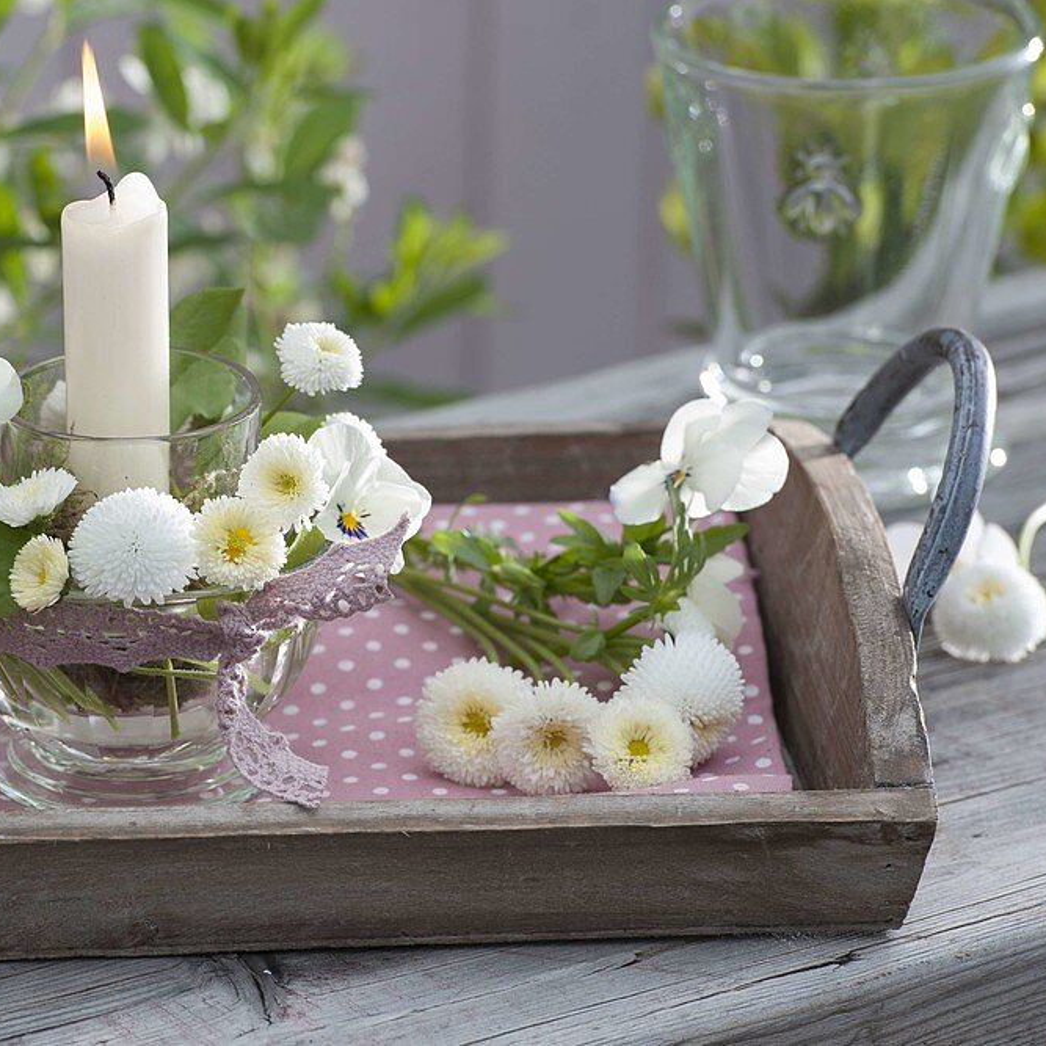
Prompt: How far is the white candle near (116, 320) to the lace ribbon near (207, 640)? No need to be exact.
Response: approx 3 in

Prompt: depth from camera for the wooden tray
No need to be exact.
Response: Somewhere near 26 in.

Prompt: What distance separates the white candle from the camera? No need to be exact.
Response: Depth: 26 in.

